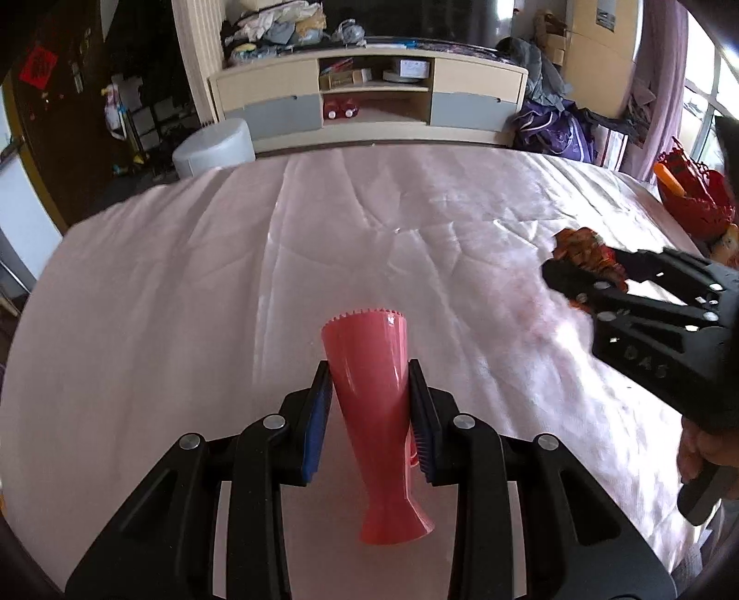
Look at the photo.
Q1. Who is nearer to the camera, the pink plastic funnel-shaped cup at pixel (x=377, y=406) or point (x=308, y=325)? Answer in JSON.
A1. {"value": "pink plastic funnel-shaped cup at pixel (x=377, y=406)"}

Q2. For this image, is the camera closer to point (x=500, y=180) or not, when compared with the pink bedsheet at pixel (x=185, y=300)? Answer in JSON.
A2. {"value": false}

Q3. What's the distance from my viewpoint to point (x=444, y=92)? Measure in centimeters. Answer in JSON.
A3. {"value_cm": 100.8}

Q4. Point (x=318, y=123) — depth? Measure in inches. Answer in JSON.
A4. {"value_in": 43.6}

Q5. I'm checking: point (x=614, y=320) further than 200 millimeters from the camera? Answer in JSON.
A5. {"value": false}

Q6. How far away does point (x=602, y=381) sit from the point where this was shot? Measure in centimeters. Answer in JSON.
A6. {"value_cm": 13.4}

